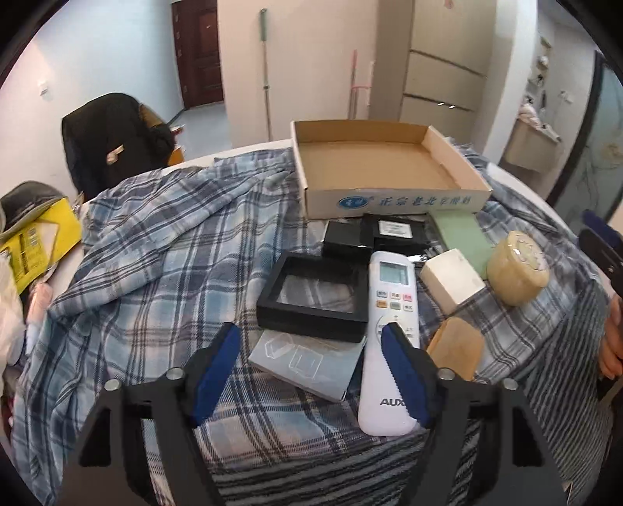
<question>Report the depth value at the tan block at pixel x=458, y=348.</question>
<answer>Roughly 5.7 inches.</answer>
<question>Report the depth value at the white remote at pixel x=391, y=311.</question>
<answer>Roughly 6.5 inches.</answer>
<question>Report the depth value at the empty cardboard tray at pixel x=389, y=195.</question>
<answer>Roughly 8.9 inches.</answer>
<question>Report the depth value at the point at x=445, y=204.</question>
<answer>Roughly 9.5 inches.</answer>
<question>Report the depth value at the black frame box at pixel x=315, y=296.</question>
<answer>Roughly 7.6 inches.</answer>
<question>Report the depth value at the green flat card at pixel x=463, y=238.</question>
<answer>Roughly 9.1 inches.</answer>
